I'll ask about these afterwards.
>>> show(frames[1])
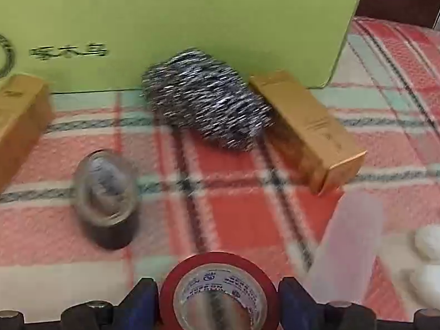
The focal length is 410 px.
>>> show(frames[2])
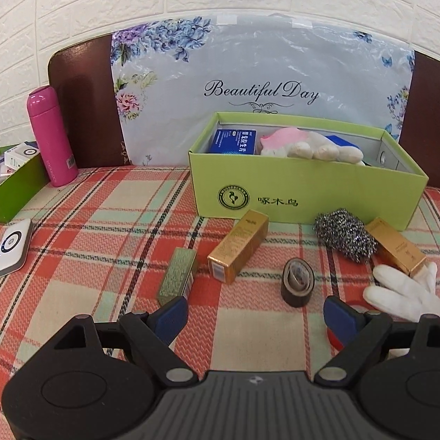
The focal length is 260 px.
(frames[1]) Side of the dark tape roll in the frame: left.
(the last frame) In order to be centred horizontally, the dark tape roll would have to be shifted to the left.
